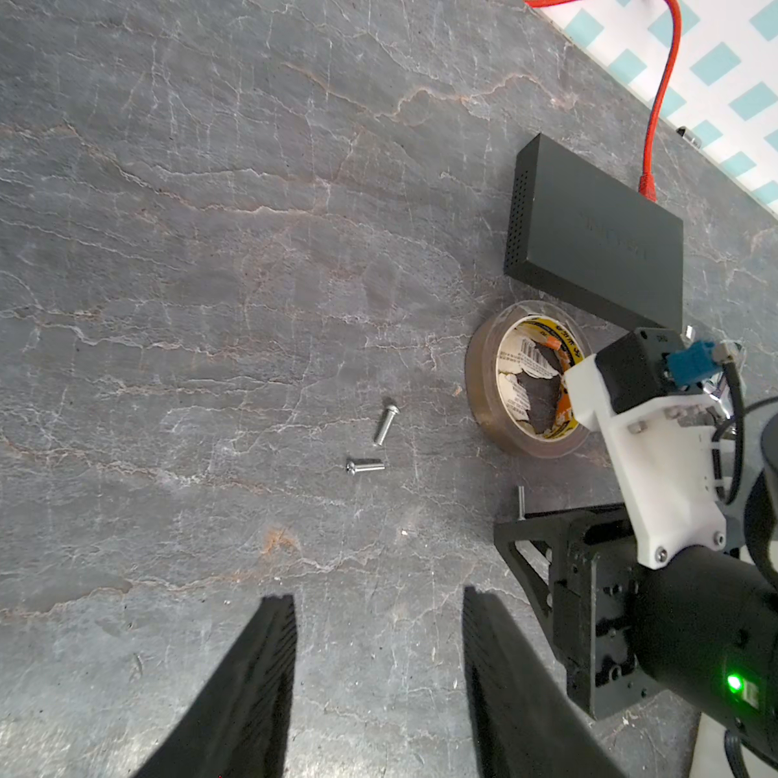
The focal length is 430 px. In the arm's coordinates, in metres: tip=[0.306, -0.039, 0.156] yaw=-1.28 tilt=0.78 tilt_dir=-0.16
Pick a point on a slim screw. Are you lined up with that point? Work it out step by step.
Slim screw: pixel (390, 409)
Spot straight below the gripper: (262, 542)
Gap right in the picture: about 0.071 m
Gap up in the picture: about 0.067 m
Picture right, in the arm's axes = (cos(yaw), sin(yaw)) = (cos(-1.28), sin(-1.28)) = (0.287, -0.958)
Picture up, in the arm's axes = (-sin(yaw), cos(yaw)) = (0.958, 0.287)
Move = gap right * picture right + gap up * picture up = 0.071 * (0.287, -0.958) + 0.067 * (0.958, 0.287) = (0.085, -0.049) m
Target = tip + move = (0.306, -0.039) + (0.085, -0.049) = (0.391, -0.088) m
Length of the move = sqrt(0.085^2 + (-0.049)^2) = 0.098 m
Lined up (within 0.02 m)? 0.098 >= 0.02, so no
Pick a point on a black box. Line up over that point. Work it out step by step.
Black box: pixel (594, 244)
Spot straight below the gripper: (262, 542)
Gap right in the picture: about 0.228 m
Gap up in the picture: about 0.189 m
Picture right, in the arm's axes = (cos(yaw), sin(yaw)) = (cos(-1.28), sin(-1.28)) = (0.287, -0.958)
Picture up, in the arm's axes = (-sin(yaw), cos(yaw)) = (0.958, 0.287)
Move = gap right * picture right + gap up * picture up = 0.228 * (0.287, -0.958) + 0.189 * (0.958, 0.287) = (0.246, -0.164) m
Target = tip + move = (0.306, -0.039) + (0.246, -0.164) = (0.552, -0.203) m
Length of the move = sqrt(0.246^2 + (-0.164)^2) = 0.296 m
Lined up already (within 0.02 m)? 0.296 >= 0.02, so no
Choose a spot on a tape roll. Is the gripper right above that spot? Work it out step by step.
Tape roll: pixel (550, 444)
Spot straight below the gripper: (262, 542)
Gap right in the picture: about 0.179 m
Gap up in the picture: about 0.050 m
Picture right, in the arm's axes = (cos(yaw), sin(yaw)) = (cos(-1.28), sin(-1.28)) = (0.287, -0.958)
Picture up, in the arm's axes = (-sin(yaw), cos(yaw)) = (0.958, 0.287)
Move = gap right * picture right + gap up * picture up = 0.179 * (0.287, -0.958) + 0.050 * (0.958, 0.287) = (0.099, -0.157) m
Target = tip + move = (0.306, -0.039) + (0.099, -0.157) = (0.405, -0.196) m
Length of the move = sqrt(0.099^2 + (-0.157)^2) = 0.186 m
Lined up (within 0.02 m)? 0.186 >= 0.02, so no
